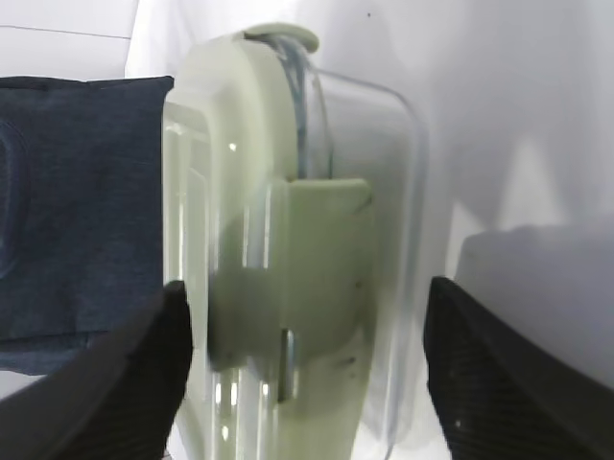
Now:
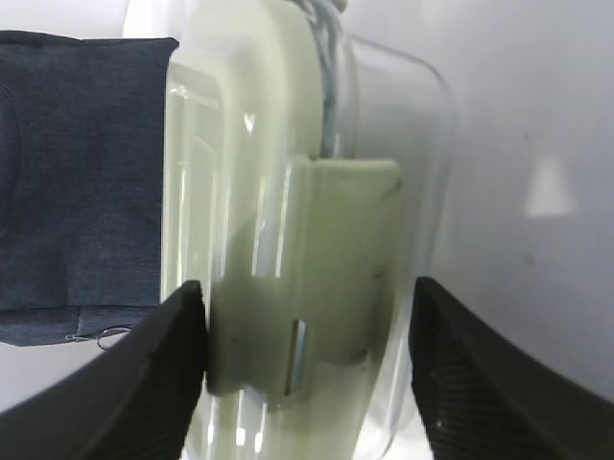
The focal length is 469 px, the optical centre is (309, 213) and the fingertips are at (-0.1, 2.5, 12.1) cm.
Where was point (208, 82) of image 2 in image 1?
[198, 119]
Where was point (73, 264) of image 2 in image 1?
[80, 292]
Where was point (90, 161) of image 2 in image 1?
[95, 193]
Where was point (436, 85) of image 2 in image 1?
[402, 110]
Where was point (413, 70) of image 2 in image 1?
[381, 98]
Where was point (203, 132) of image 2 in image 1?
[197, 164]
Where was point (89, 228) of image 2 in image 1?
[95, 257]
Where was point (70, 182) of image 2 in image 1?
[77, 214]
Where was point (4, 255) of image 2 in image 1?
[15, 285]
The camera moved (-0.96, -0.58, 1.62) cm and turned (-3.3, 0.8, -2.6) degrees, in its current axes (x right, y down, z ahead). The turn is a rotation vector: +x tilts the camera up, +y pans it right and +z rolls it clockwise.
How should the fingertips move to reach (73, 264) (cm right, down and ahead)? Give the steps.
Same point in image 1: (80, 292)
Lens distortion: small
With the camera's turn undone = (80, 292) rotated by (3.3, -0.8, 2.6) degrees = (71, 254)
Disparity in y = 254 - 264 = -10 px
Pixels from centre = 254 - 213 = 41 px
Depth = (focal length × move down - pixels from centre × move ahead) / disparity = (469 × (-0.58) - 41 × 1.62) / (-10) = (-272.02 - 66.42) / (-10) = -338.44 / (-10) = 33.8 cm
Right of the camera ≈ -16.8 cm
Down from the camera ≈ 3.7 cm
From the fingertips = (right, down, depth) - fingertips = (-16.8, 3.7, 33.8) - (-0.1, 2.5, 12.1) = (-16.7, 1.2, 21.7) cm
Is that point where the fingertips would close? no
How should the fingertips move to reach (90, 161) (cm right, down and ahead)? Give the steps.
Same point in image 1: (95, 193)
Lens distortion: small
With the camera's turn undone = (95, 193) rotated by (3.3, -0.8, 2.6) degrees = (88, 156)
Disparity in y = 156 - 161 = -5 px, too small to triangulate
Estimated depth ≈ 33.4 cm
Right of the camera ≈ -15.4 cm
Down from the camera ≈ -3.6 cm
From the fingertips = (right, down, depth) - fingertips = (-15.4, -3.6, 33.4) - (-0.1, 2.5, 12.1) = (-15.3, -6.1, 21.3) cm
Is that point where the fingertips would close? no
